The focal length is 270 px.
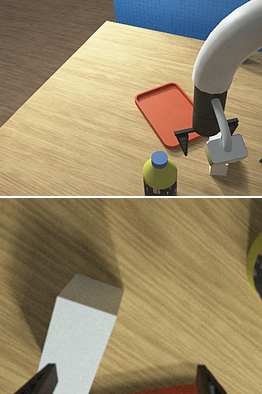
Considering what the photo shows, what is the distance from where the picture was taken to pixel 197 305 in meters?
0.188

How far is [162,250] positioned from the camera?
175 mm

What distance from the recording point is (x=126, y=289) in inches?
7.41

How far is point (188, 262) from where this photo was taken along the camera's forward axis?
0.176 meters

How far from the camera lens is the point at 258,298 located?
0.597ft

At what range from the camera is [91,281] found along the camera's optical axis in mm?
183

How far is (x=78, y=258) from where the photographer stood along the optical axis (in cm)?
18.2

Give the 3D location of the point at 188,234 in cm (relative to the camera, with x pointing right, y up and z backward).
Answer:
(3.7, 4.0, -16.9)

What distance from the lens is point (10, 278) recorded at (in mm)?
192

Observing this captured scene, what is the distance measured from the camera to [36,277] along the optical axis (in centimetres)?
19.1
